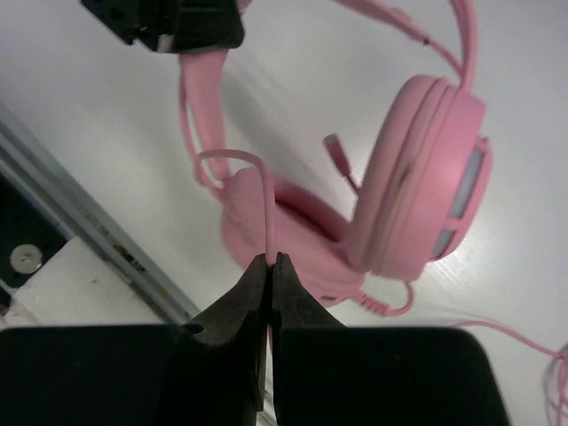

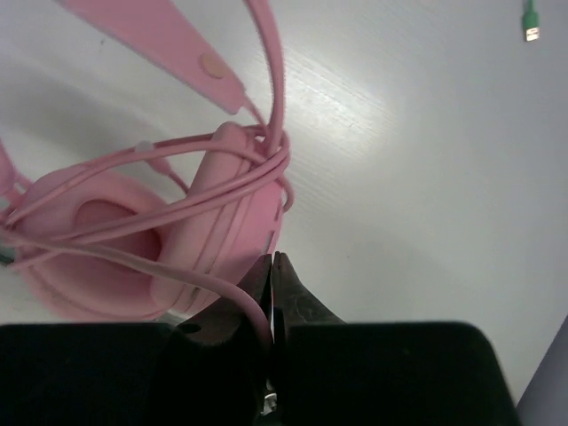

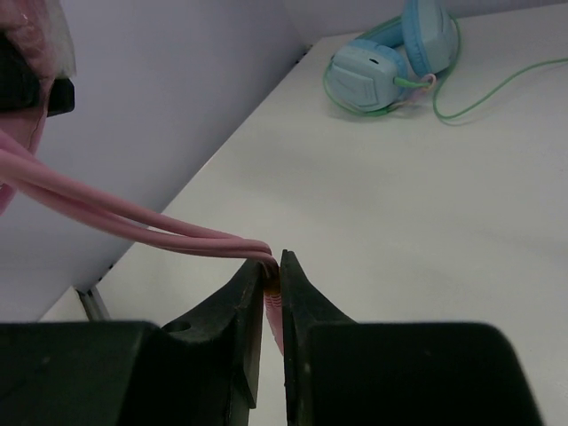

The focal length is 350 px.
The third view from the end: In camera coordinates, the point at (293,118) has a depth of 36.4 cm.
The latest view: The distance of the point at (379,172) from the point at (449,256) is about 14.8 cm.
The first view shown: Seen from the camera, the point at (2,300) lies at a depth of 35.8 cm.
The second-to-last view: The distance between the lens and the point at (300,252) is 38.9 cm.
